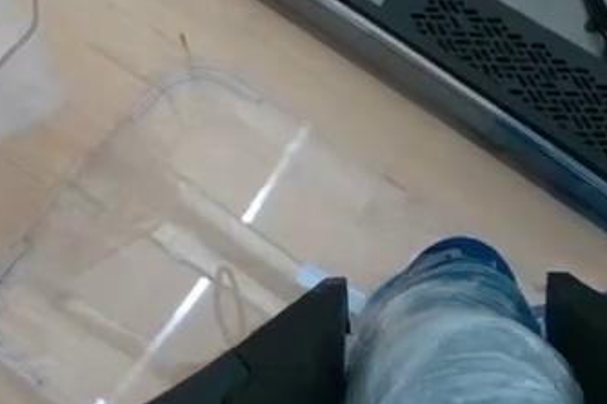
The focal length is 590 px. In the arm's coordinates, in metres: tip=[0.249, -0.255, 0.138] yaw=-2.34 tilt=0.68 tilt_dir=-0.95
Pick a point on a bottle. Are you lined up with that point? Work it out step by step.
Bottle: at (469, 395)
Spot straight below the gripper: (440, 298)
Offset right in the picture ≈ -0.005 m (as if seen from straight overhead; perspective puts the point's pixel right of the landing spot)
Offset up in the picture ≈ -0.017 m
Picture right, in the arm's axes = (cos(yaw), sin(yaw)) = (cos(-2.34), sin(-2.34)) = (-0.696, -0.718)
Picture up, in the arm's axes = (-sin(yaw), cos(yaw)) = (0.718, -0.696)
Move = offset right * picture right + offset up * picture up = -0.005 * (-0.696, -0.718) + (-0.017) * (0.718, -0.696) = (-0.009, 0.015) m
New position = tip + move = (0.249, -0.255) + (-0.009, 0.015) = (0.240, -0.240) m
Length of the move = sqrt((-0.009)^2 + 0.015^2) = 0.017 m
Lined up (within 0.02 m)? 0.017 < 0.02, so yes
